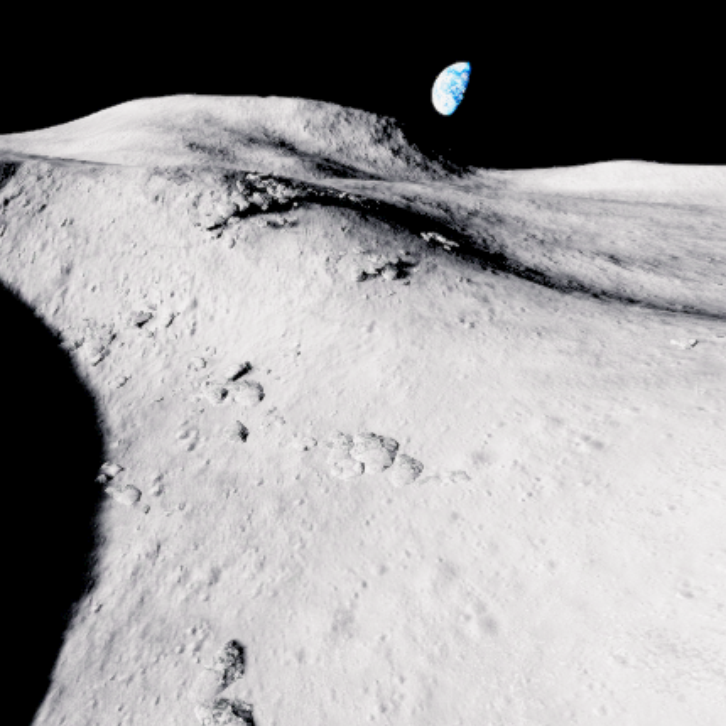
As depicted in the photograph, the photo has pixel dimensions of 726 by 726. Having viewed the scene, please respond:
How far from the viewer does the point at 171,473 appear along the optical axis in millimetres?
23339

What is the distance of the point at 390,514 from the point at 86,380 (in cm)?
2077

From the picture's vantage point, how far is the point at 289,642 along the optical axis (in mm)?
14537

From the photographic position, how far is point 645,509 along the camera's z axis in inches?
611

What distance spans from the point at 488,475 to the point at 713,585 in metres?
7.63

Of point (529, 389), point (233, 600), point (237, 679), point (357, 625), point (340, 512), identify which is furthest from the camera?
point (529, 389)

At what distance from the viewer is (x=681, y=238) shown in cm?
6721

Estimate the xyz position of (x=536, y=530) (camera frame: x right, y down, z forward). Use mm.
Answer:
(4956, 4851, 16341)

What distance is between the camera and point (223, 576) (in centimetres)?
1742

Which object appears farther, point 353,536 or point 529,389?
point 529,389

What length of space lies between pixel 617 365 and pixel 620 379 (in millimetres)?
1473

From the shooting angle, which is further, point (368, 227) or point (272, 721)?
point (368, 227)

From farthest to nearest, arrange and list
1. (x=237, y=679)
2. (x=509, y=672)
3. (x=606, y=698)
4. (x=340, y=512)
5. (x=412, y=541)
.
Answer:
(x=340, y=512)
(x=412, y=541)
(x=237, y=679)
(x=509, y=672)
(x=606, y=698)

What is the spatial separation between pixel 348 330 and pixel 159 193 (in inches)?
886

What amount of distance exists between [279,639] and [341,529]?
4547 mm

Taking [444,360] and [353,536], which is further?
[444,360]

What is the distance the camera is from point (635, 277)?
5047 centimetres

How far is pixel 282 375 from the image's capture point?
29.4 m

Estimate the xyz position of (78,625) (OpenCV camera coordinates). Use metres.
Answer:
(-8.58, 7.89, 15.87)

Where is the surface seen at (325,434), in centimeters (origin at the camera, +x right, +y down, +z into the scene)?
(-179, 323, 2460)

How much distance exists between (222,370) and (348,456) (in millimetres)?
11309

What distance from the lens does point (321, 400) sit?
88.3 ft

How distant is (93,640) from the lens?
15.3m
